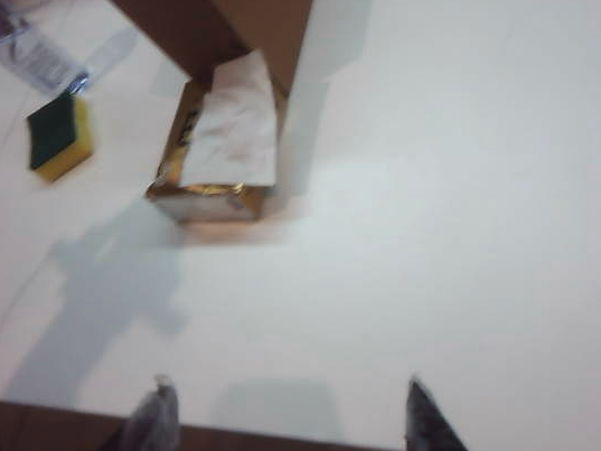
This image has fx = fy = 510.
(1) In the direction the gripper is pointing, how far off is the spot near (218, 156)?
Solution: 345 millimetres
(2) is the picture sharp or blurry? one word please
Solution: blurry
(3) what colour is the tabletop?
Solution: white
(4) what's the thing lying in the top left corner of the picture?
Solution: a clear plastic bottle
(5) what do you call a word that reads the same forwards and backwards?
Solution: a palindrome
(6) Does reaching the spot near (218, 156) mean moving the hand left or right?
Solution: Left
